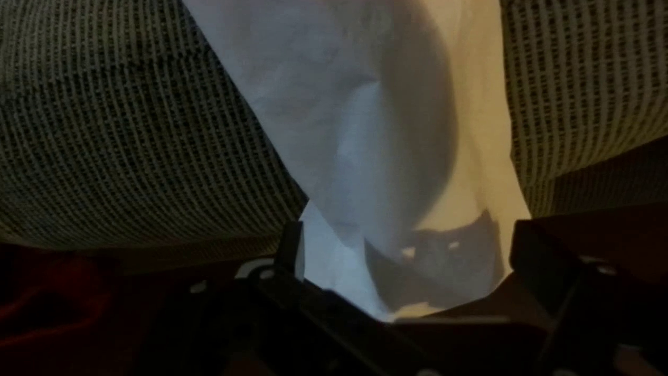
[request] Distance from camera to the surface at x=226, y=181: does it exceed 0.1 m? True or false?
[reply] True
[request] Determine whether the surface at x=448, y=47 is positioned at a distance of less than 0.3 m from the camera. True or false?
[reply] True
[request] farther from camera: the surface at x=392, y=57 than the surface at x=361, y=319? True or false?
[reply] True
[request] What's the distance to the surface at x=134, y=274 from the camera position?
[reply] 0.419 m
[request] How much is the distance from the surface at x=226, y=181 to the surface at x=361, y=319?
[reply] 0.140 m
